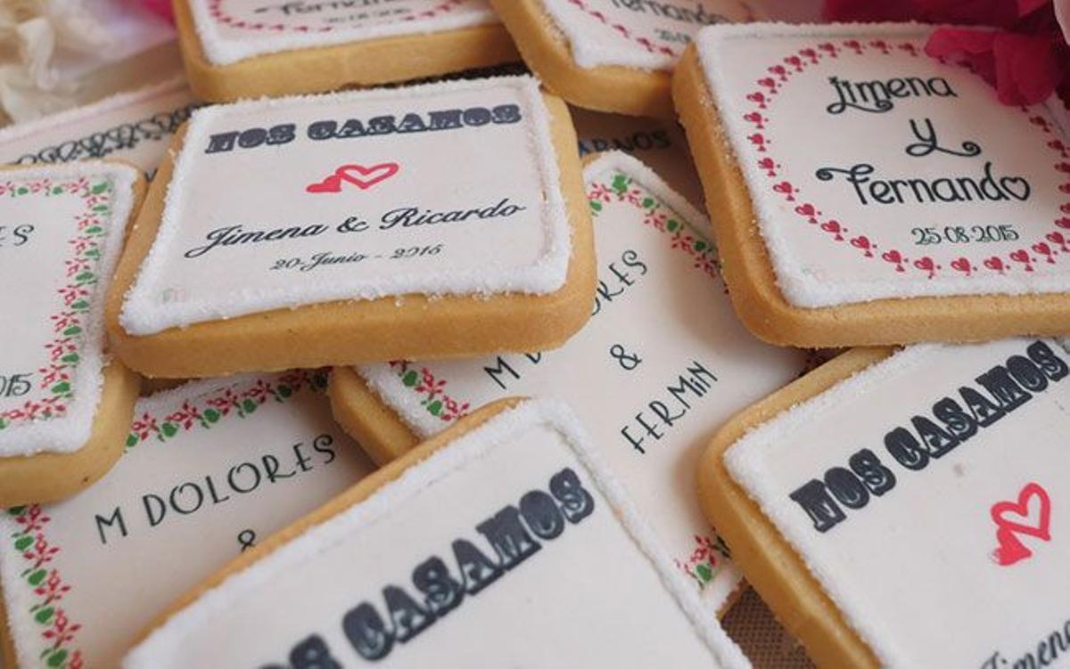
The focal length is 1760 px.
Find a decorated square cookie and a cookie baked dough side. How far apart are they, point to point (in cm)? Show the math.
Decorated square cookie: pixel (456, 567), depth: about 21.1 cm
Cookie baked dough side: pixel (366, 316), depth: about 22.5 cm
Difference in the image plane: about 3.3 cm
Depth difference = 22.5 - 21.1 = 1.4 cm
Straight-line distance = sqrt(difference in the image plane^2 + depth difference^2) = sqrt(3.3^2 + 1.4^2) = 3.6 cm
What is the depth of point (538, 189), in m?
0.24
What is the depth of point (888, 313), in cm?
23.4
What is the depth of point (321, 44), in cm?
26.9
